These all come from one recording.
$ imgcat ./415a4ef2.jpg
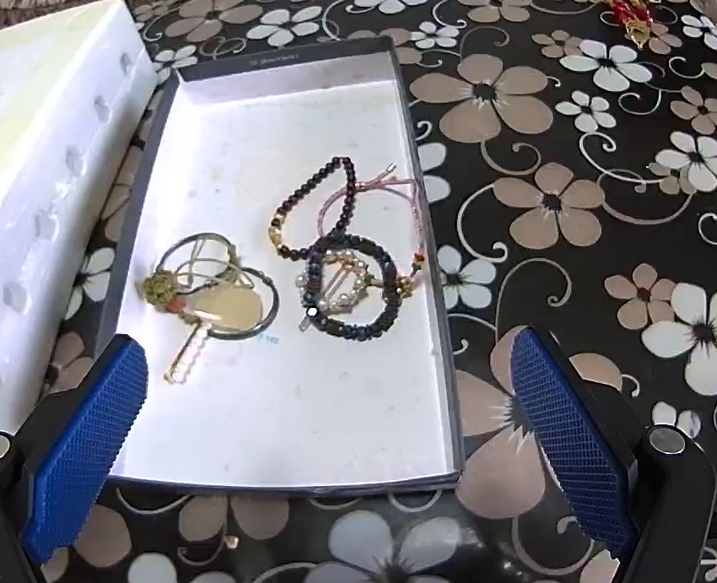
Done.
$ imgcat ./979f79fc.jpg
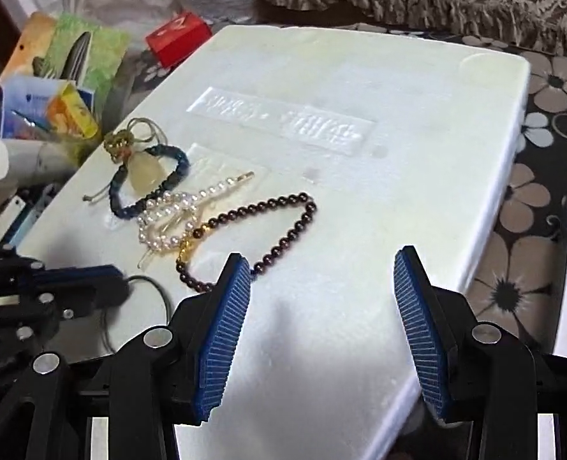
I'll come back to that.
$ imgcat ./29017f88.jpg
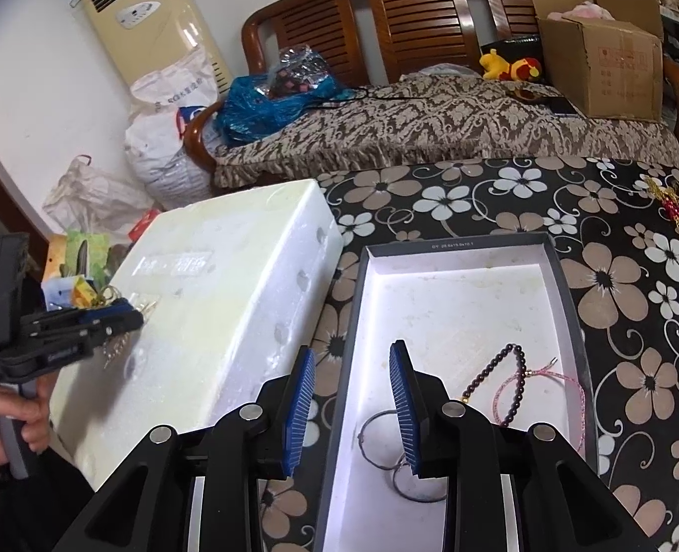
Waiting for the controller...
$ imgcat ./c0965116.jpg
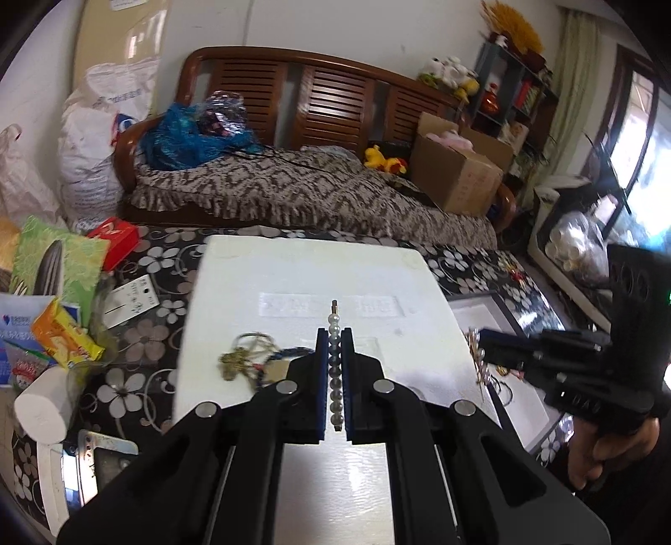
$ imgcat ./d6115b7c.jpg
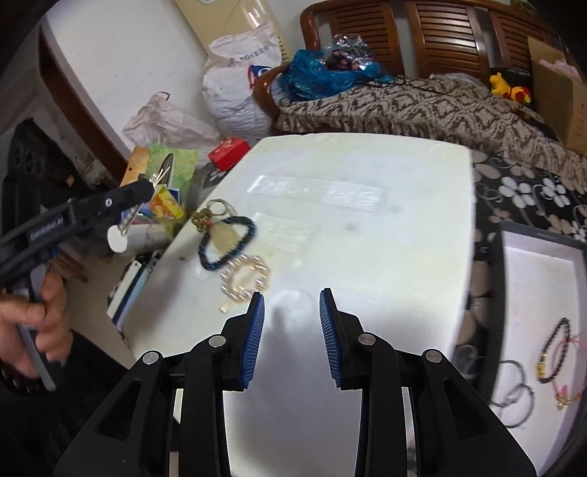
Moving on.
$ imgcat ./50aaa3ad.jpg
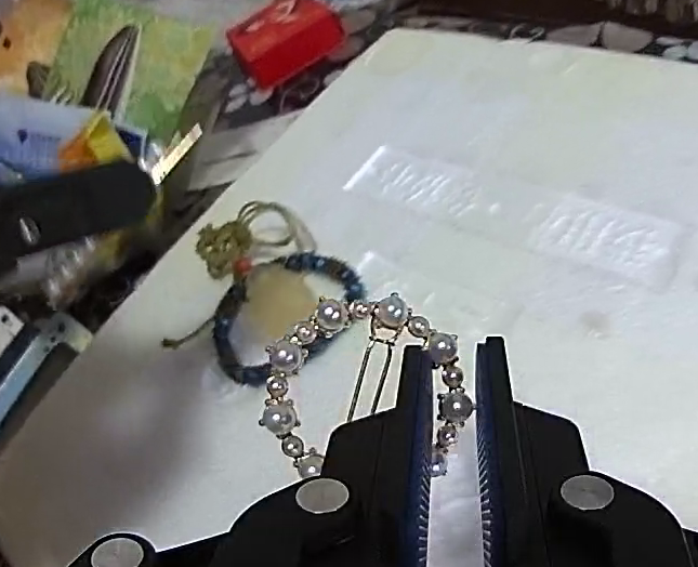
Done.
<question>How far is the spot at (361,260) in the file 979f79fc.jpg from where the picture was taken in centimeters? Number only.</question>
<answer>17.4</answer>
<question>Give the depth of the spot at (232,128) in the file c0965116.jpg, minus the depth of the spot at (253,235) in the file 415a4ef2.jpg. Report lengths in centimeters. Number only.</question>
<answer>65.7</answer>
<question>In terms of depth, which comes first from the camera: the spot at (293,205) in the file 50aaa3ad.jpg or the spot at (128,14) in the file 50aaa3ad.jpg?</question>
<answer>spot at (293,205) in the file 50aaa3ad.jpg</answer>
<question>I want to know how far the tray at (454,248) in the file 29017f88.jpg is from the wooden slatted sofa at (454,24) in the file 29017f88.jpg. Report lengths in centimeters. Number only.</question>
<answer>111.8</answer>
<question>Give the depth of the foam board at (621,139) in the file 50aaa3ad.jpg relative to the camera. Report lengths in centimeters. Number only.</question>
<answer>24.5</answer>
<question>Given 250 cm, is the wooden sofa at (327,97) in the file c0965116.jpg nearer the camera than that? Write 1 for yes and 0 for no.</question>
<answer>1</answer>
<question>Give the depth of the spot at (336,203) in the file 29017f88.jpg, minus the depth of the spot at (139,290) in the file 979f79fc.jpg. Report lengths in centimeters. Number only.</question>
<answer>20.9</answer>
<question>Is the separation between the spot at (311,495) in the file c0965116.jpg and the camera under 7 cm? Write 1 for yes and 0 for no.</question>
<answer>0</answer>
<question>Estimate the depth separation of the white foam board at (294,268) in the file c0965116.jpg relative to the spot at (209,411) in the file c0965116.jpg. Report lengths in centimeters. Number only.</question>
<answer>21.6</answer>
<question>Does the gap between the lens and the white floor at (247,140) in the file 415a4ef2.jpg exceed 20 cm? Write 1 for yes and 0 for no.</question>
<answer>1</answer>
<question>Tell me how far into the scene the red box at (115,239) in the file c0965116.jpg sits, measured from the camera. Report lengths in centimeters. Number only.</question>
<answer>31.7</answer>
